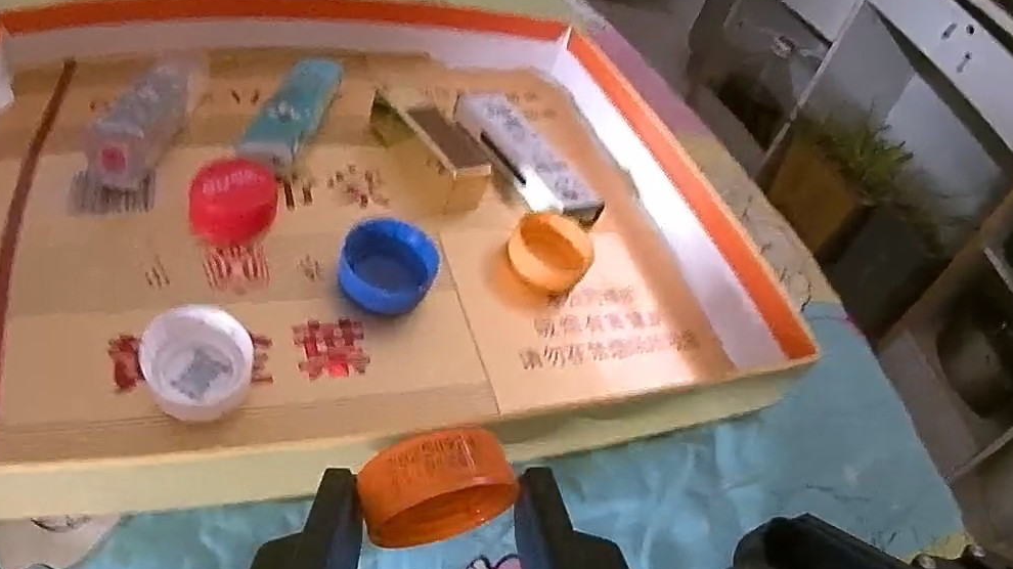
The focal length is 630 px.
Suppose a depth sensor's output is colored so far things are bright and near things are dark. Which of the blue cap near 388,265 or the orange bottle cap near 439,487 shows up brighter? Return JSON. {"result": "the blue cap"}
Seen from the camera, is the motion right or left when the hand shifts sideways from where the light orange cap near 552,250 is to where the white cap near 195,362 is? Return JSON. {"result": "left"}
If the robot collected items in top-down order as shown in the photo, which of the white cap near 195,362 or the blue cap near 388,265 would be collected later? Return JSON. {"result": "the white cap"}
With view-space z negative in front of the camera, would the orange bottle cap near 439,487 or the light orange cap near 552,250 have a z of greater magnitude? Answer the light orange cap near 552,250 or the orange bottle cap near 439,487. Return JSON. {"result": "the light orange cap"}
